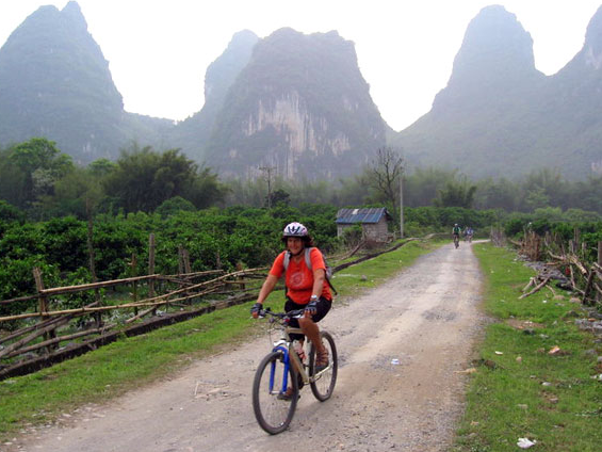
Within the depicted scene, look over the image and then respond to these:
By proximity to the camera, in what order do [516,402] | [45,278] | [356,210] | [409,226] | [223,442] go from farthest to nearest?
[409,226]
[356,210]
[45,278]
[516,402]
[223,442]

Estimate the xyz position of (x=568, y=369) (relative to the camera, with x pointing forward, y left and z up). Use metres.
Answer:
(6.92, -3.90, -2.09)

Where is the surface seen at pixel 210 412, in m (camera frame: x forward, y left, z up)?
(5.22, 0.99, -2.04)

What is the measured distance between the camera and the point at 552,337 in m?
8.72

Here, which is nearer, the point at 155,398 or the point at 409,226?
the point at 155,398

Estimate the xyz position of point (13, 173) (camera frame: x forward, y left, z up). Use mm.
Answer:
(59064, 35635, 6527)

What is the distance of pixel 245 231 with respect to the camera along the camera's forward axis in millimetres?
24752

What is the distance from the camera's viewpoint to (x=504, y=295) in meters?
13.8

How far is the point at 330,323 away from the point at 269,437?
547cm

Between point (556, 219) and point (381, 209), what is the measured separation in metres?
49.9

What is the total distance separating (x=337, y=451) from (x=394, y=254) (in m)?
24.7

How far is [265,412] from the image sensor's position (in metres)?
4.59

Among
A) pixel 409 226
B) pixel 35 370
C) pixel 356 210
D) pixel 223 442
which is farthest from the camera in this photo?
pixel 409 226

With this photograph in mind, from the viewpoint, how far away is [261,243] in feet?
69.4

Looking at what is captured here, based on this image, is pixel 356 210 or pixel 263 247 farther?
pixel 356 210

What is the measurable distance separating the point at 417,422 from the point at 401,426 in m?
0.22

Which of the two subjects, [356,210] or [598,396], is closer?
[598,396]

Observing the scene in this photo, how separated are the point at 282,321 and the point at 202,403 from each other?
149cm

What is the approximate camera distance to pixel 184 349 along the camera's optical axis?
25.9 feet

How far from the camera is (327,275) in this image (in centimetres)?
514

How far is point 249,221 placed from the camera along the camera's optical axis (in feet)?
103

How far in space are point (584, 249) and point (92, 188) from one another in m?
51.7

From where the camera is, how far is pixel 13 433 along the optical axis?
15.4 ft
